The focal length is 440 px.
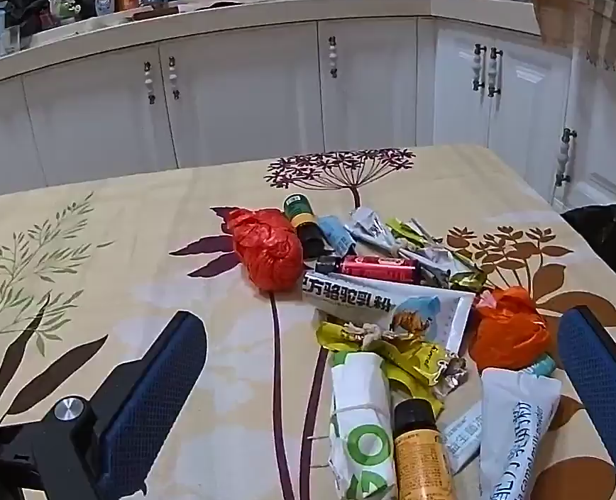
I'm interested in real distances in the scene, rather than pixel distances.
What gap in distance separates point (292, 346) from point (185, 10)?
109.5 centimetres

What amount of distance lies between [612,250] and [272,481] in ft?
1.752

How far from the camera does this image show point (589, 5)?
48.8 cm

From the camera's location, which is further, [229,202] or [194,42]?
[194,42]

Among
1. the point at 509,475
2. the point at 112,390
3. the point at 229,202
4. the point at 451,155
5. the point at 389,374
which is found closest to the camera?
the point at 112,390

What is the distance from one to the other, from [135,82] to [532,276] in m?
1.111

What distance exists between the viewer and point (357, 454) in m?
0.172

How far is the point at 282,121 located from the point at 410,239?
0.967 metres

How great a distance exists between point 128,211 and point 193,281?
164mm

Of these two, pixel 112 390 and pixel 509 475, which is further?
pixel 509 475

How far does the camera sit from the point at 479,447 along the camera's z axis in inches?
7.33

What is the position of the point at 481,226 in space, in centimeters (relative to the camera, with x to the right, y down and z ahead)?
(14.7, -1.8, 35.0)

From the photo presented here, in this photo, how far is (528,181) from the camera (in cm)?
85.7

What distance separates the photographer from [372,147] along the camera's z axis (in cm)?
129.9

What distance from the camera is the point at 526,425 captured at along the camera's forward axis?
0.161 metres

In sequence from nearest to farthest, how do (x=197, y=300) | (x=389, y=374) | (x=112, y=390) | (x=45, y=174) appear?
(x=112, y=390) → (x=389, y=374) → (x=197, y=300) → (x=45, y=174)

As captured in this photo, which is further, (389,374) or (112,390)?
(389,374)

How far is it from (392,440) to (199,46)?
3.657 ft

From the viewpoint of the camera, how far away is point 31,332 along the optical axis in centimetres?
28.6

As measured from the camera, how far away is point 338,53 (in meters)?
1.119

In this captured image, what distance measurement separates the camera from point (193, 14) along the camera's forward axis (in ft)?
3.207

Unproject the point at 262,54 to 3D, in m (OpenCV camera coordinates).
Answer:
(-0.137, -0.520, 1.088)

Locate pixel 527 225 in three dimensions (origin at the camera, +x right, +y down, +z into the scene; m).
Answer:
(0.187, -0.018, 0.339)
